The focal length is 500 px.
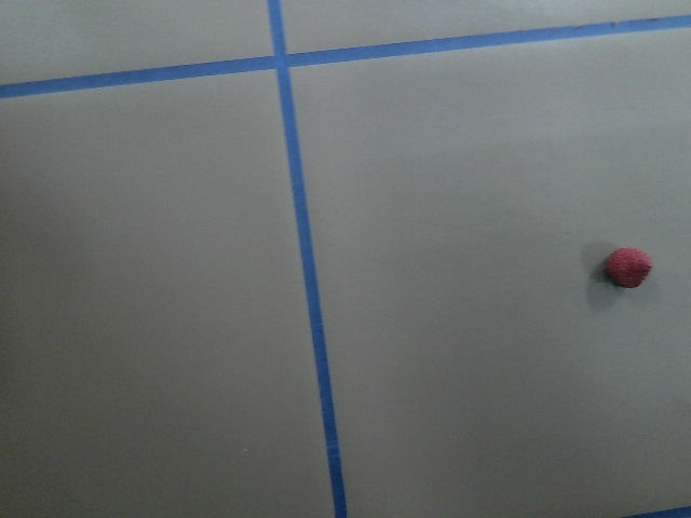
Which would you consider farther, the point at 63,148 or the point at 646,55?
the point at 646,55

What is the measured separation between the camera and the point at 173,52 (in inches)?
14.71

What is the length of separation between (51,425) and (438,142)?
36.2cm

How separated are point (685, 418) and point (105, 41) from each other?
536 millimetres

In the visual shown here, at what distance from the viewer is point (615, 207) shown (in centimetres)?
39.6

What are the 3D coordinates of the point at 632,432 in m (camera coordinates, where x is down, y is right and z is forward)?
(0.136, 0.228, 0.399)

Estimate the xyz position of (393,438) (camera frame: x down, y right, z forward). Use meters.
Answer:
(0.137, 0.037, 0.388)

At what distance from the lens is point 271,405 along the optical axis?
1.254 feet

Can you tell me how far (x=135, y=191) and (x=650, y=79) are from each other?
0.409 meters

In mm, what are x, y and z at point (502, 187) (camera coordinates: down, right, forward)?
(-58, 122, 390)

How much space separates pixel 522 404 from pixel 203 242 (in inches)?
10.87

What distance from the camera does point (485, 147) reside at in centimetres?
38.9

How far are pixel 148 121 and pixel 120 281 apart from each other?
121 mm

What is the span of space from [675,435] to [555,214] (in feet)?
0.668

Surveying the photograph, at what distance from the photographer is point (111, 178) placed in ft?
1.223

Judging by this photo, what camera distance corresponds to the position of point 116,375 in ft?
1.231

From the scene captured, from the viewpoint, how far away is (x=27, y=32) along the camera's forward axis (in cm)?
36.7

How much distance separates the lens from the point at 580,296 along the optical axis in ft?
1.296

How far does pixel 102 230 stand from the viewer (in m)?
0.373
